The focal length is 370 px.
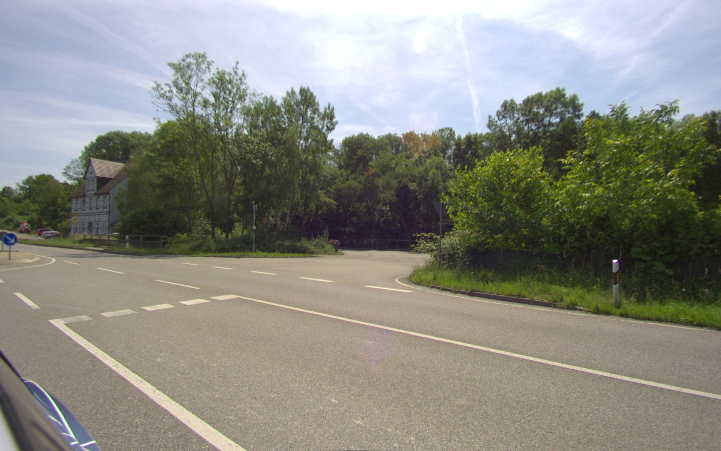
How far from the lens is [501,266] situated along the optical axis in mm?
12265

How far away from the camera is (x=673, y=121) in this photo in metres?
10.1

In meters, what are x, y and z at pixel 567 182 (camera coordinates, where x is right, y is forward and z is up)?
(6.97, 12.25, 1.34)

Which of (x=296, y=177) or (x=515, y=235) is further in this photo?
(x=296, y=177)

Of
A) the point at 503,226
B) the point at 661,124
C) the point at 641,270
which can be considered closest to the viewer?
the point at 641,270

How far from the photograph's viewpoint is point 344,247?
44359mm

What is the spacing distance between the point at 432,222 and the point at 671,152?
111ft

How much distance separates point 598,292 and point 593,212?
2328mm

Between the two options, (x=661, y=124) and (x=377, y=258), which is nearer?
(x=661, y=124)

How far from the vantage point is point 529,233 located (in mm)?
12628

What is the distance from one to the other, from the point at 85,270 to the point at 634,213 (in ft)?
62.6

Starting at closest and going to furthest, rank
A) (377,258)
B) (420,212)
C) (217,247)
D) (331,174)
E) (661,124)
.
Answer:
(661,124) → (217,247) → (377,258) → (420,212) → (331,174)

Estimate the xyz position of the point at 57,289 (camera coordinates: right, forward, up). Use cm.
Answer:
(-788, 994, -169)

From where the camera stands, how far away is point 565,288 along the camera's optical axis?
28.5 feet

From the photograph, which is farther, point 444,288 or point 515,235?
point 515,235

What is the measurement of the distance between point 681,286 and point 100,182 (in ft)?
250

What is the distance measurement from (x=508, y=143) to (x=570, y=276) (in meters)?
44.3

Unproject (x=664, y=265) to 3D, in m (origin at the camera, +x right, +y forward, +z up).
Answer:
(7.29, 8.83, -0.94)

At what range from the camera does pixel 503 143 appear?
52628 millimetres

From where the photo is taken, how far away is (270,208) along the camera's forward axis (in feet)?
109

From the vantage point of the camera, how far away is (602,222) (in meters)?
10.2

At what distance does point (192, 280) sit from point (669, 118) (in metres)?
14.6

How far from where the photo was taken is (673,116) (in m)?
10.0
